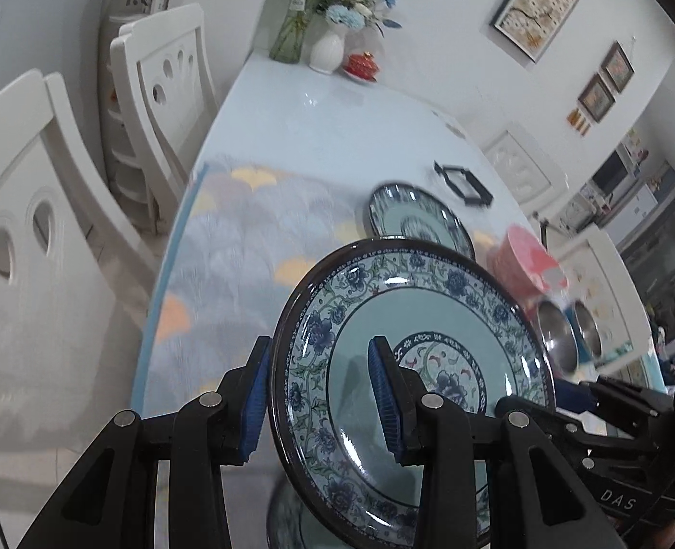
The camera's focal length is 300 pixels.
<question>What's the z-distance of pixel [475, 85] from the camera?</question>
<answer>About 34 inches.</answer>
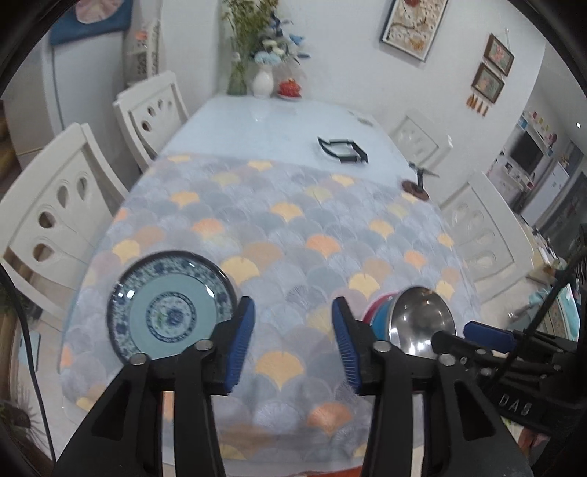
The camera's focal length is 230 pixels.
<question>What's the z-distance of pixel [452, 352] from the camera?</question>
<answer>About 4 inches.</answer>
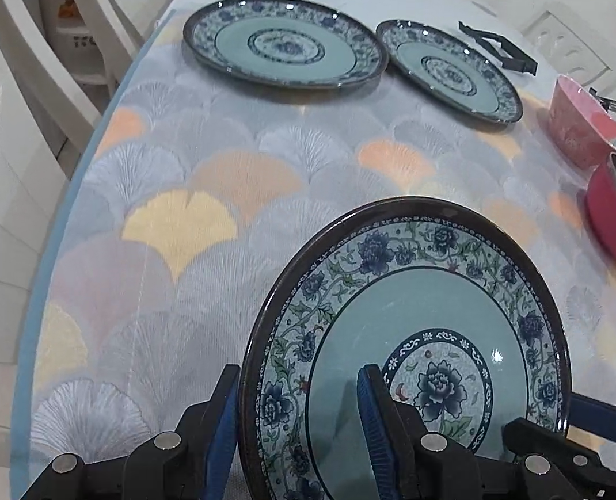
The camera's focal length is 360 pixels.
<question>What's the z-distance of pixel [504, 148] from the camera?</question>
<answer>About 11 inches.</answer>
